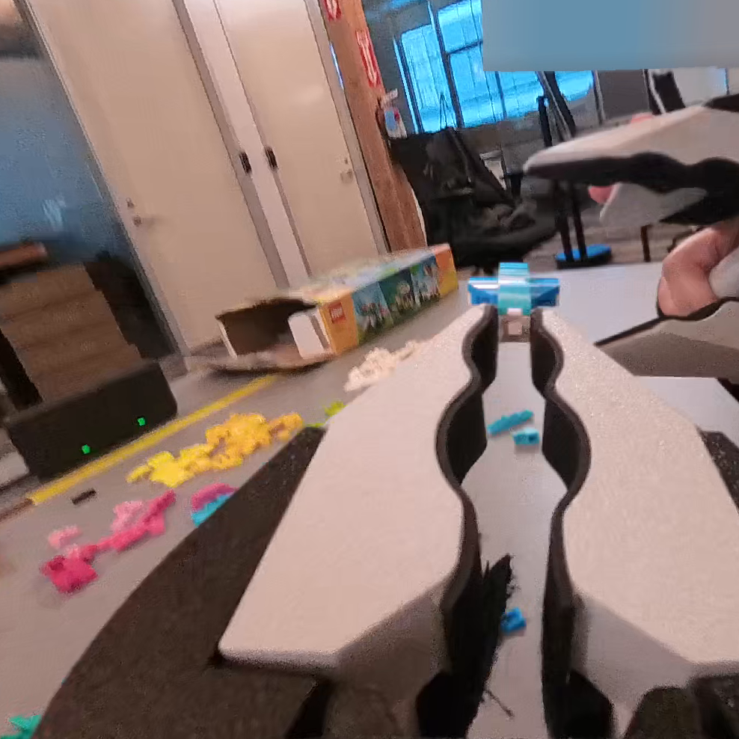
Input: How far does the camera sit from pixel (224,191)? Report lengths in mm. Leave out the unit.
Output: 4750
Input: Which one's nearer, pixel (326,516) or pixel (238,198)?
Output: pixel (326,516)
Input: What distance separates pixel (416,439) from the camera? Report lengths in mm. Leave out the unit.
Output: 94
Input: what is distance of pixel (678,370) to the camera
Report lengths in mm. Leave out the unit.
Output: 160
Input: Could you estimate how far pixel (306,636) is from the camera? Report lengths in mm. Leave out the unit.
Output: 69
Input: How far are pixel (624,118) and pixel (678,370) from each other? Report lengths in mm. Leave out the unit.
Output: 2785
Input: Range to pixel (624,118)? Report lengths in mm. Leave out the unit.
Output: 2484
